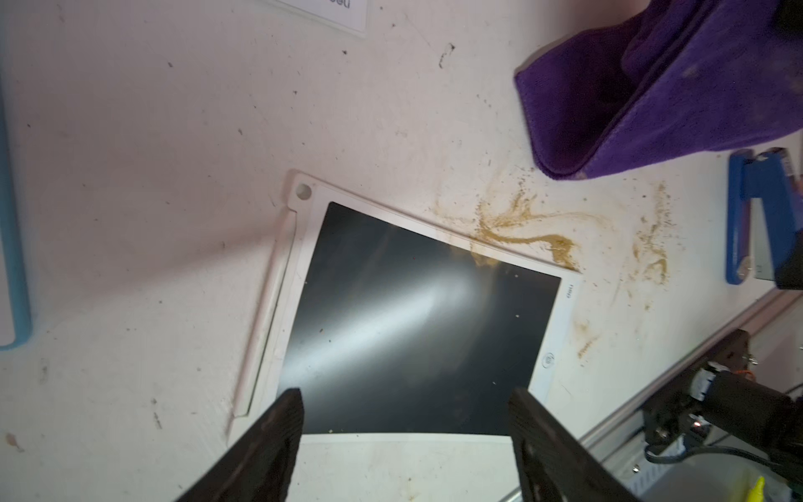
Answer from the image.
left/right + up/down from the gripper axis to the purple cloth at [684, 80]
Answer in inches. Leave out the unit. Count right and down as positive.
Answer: +7.0, -3.8
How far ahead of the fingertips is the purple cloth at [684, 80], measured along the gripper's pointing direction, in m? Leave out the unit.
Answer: 0.140
